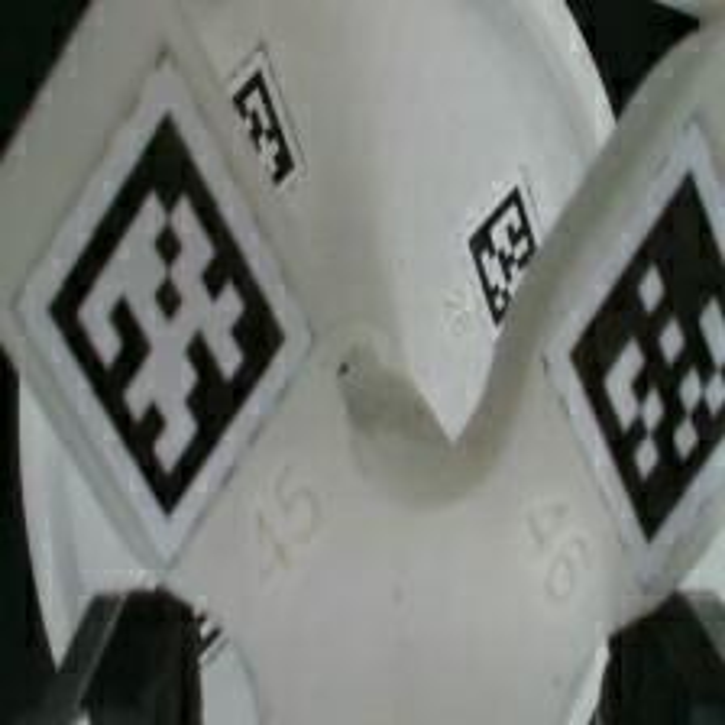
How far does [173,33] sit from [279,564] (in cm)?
3.8

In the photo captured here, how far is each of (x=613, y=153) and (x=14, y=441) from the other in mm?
187

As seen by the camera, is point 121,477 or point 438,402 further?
point 438,402

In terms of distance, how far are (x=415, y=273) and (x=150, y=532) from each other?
0.125 meters

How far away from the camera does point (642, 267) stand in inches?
2.63

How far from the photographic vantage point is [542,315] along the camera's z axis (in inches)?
2.69

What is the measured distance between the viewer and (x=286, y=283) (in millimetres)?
62

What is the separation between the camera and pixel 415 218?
0.576ft

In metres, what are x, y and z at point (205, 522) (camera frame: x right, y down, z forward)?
(-0.020, 0.012, 0.065)

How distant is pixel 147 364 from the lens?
62 mm

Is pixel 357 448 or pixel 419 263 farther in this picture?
pixel 419 263

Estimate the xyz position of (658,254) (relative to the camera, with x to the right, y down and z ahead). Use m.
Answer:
(0.038, -0.008, 0.067)

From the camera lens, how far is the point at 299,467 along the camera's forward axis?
0.213ft

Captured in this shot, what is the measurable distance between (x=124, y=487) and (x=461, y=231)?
134mm

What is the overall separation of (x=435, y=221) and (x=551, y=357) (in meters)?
0.112

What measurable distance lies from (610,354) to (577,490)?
11mm

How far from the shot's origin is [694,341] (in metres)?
0.068

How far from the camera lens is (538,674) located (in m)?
0.071

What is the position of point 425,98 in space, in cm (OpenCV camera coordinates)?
(1.9, -4.9, 17.2)

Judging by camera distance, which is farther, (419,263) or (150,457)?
(419,263)

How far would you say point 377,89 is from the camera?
0.170 meters
